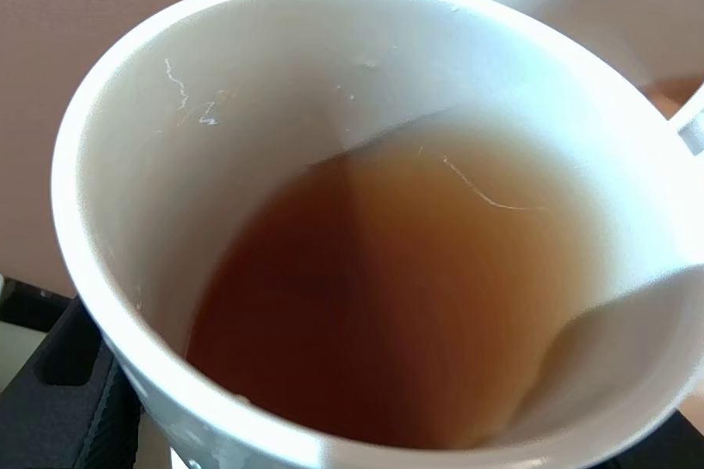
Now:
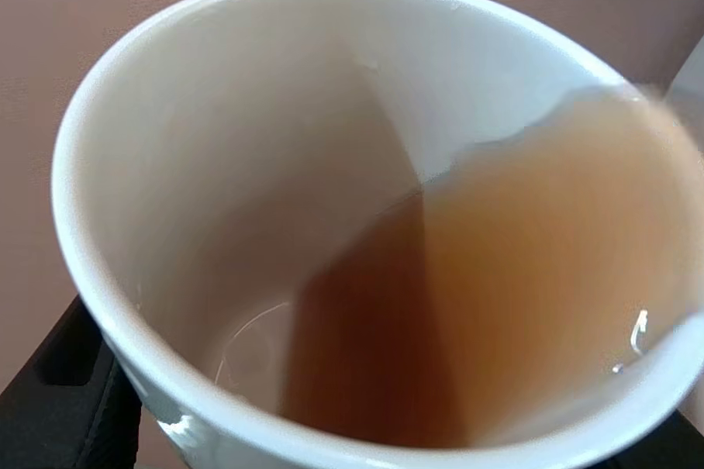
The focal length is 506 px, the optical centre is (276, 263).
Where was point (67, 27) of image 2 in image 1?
out of view
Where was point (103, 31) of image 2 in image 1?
out of view
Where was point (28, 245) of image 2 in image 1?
out of view
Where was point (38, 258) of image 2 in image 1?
out of view
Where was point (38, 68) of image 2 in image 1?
out of view
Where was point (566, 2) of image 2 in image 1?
out of view
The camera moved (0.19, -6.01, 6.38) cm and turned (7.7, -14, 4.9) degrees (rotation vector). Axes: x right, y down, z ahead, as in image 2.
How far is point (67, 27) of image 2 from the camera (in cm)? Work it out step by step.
Match in image 1: out of view, so can't triangulate
Depth by eye ≈ 23.2 cm
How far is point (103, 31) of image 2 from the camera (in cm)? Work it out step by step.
Match in image 1: out of view, so can't triangulate
Depth by eye ≈ 23.4 cm
